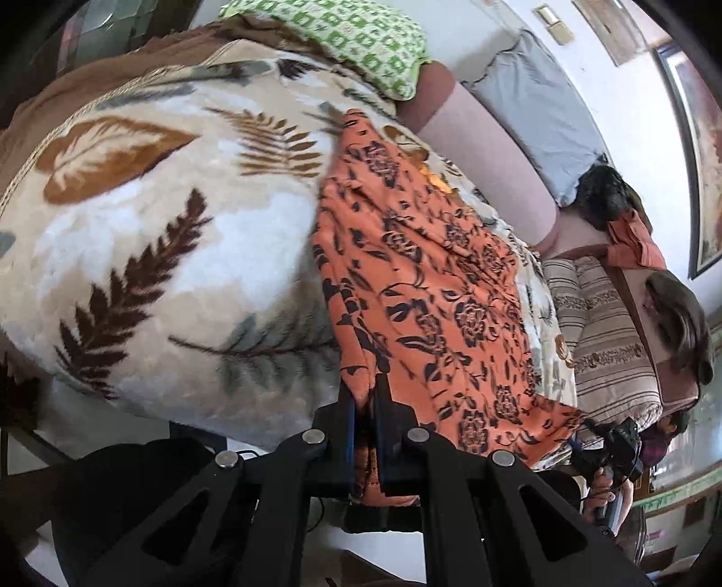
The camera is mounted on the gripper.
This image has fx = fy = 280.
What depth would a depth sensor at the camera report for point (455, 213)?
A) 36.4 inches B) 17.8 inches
B) 17.8 inches

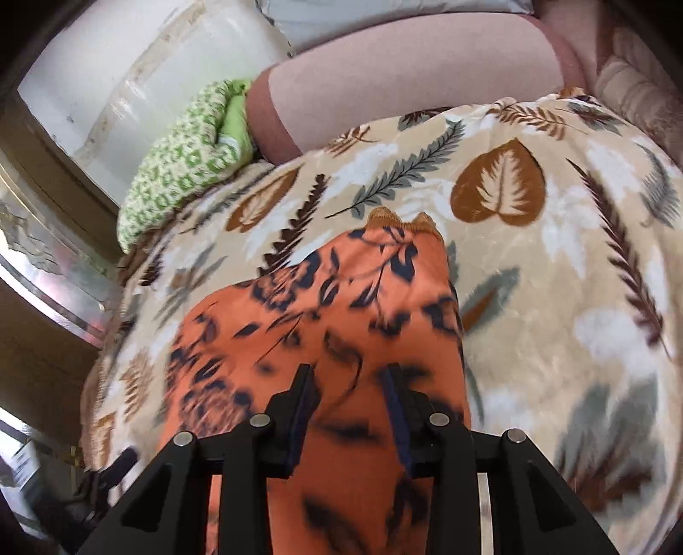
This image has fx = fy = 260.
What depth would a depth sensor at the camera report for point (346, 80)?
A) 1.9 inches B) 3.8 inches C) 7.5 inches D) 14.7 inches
D) 14.7 inches

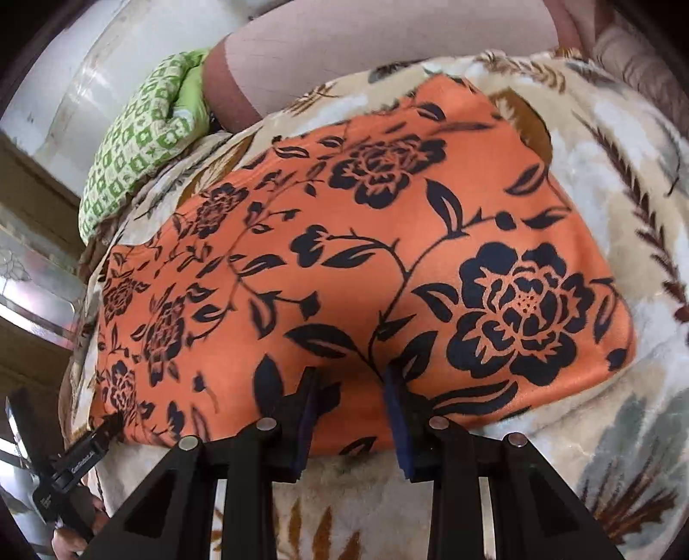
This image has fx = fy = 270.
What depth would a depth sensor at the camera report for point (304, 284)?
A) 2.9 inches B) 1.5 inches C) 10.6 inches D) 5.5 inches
D) 5.5 inches

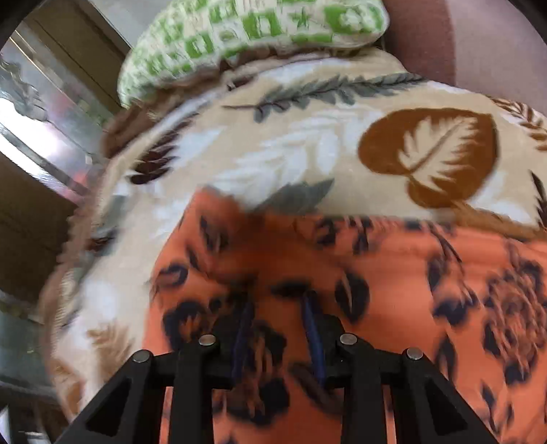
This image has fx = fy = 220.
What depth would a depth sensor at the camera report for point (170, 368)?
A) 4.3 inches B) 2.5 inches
B) 2.5 inches

